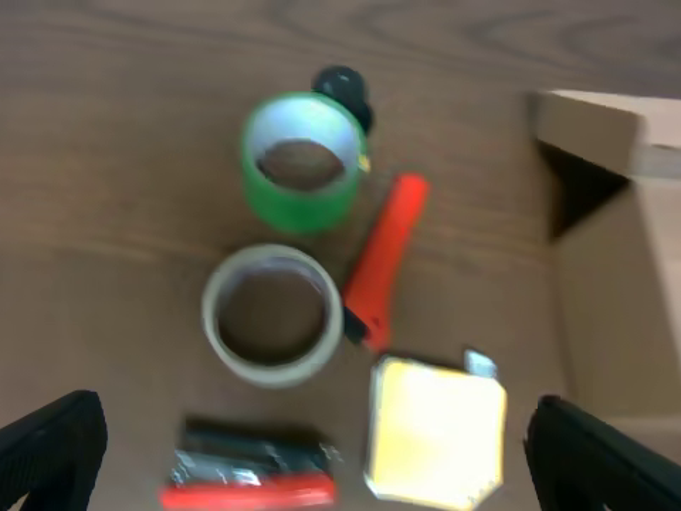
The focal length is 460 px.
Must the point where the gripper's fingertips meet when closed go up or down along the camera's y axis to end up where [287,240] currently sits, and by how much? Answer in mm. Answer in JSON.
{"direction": "up", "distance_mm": 45}

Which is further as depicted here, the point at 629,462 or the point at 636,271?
the point at 636,271

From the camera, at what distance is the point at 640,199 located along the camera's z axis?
294 millimetres

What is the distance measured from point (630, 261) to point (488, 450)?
5.94 inches

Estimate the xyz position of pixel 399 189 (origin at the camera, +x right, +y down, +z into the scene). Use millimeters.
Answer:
(46, -52, 370)

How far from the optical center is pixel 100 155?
13.73 inches

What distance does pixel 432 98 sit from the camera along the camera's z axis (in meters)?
0.416

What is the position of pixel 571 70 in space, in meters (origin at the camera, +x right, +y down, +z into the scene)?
(0.222, -0.179, 0.454)

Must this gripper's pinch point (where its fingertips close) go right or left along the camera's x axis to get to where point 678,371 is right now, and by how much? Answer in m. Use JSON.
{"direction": "right", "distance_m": 0.190}

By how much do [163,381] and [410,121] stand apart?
0.949 feet

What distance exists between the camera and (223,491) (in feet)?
0.916

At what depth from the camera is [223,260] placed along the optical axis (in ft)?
1.114

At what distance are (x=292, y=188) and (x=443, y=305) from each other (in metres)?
0.152

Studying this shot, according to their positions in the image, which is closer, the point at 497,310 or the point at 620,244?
the point at 620,244

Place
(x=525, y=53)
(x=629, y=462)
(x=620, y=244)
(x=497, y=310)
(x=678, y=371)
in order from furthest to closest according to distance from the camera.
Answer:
(x=525, y=53), (x=497, y=310), (x=620, y=244), (x=678, y=371), (x=629, y=462)

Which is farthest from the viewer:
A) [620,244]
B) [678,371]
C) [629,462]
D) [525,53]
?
[525,53]

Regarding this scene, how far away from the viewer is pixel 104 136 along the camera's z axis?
1.161 ft

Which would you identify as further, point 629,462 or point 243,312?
point 243,312

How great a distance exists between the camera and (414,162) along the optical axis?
0.392 metres

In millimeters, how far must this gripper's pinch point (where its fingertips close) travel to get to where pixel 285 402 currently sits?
236

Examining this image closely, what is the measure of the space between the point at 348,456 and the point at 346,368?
0.059 metres

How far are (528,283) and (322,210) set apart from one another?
17.8 cm

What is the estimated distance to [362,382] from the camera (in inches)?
13.05

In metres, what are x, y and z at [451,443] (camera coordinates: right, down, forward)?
(0.073, 0.124, 0.308)

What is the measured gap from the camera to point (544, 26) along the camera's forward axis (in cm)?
46.8

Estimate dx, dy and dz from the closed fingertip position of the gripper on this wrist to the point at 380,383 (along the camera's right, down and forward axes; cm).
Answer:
(3.4, 5.4, 22.1)

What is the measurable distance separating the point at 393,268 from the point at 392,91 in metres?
0.168
